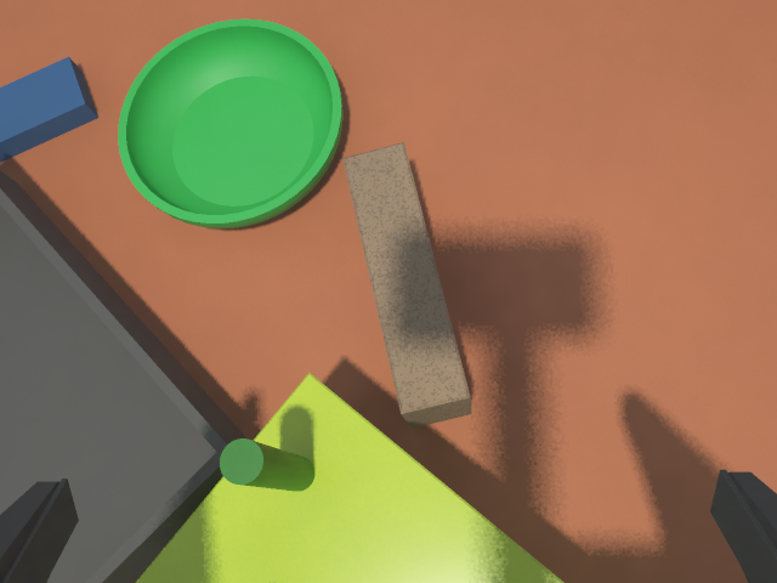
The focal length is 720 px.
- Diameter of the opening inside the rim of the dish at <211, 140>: 7.4 cm
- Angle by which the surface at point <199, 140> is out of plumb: 90 deg
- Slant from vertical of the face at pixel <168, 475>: 90 deg
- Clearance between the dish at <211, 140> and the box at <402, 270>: 1.2 cm
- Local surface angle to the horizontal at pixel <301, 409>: 0 deg
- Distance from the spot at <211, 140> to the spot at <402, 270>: 10.5 cm
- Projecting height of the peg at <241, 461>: 4.4 cm
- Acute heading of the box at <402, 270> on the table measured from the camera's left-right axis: 77 deg
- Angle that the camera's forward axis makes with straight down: 18 deg
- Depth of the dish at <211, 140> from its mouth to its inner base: 1.6 cm
